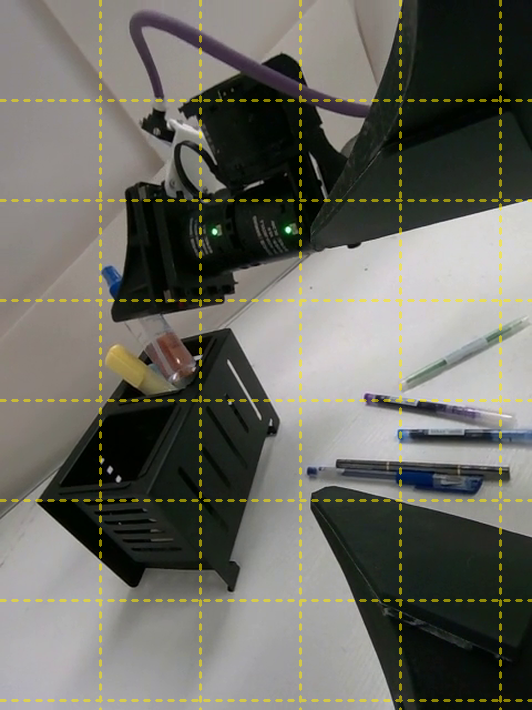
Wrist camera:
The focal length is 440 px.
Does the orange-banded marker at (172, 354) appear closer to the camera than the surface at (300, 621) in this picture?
No.

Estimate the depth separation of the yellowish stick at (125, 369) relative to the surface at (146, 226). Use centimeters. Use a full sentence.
Seen from the camera, the yellowish stick at (125, 369) lies further off than the surface at (146, 226) by about 6.6 cm.

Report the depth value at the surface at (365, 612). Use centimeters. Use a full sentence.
The camera sees the surface at (365, 612) at a depth of 9.6 cm.

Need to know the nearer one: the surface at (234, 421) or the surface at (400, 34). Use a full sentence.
In the comparison between the surface at (234, 421) and the surface at (400, 34), the closer to the camera is the surface at (400, 34).

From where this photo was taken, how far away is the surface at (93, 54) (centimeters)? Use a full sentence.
The distance from the camera to the surface at (93, 54) is 55.7 cm.

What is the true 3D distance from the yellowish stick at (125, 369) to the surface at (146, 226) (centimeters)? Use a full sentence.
distance from the yellowish stick at (125, 369) to the surface at (146, 226) is roughly 13.5 cm

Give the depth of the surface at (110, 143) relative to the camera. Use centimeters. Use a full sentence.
Relative to the camera, the surface at (110, 143) sits at a depth of 59.5 cm.

